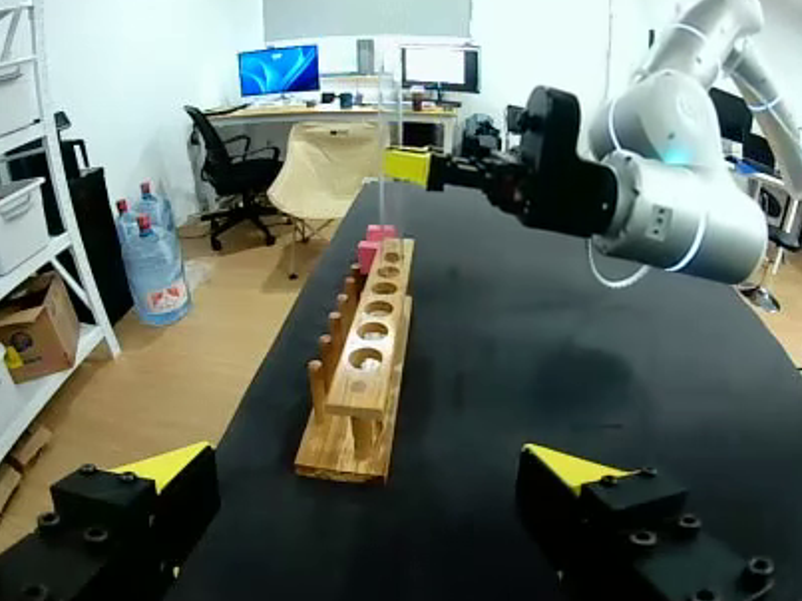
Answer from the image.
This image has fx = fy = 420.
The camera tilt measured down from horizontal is 32°.
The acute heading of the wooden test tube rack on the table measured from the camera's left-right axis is 84°.
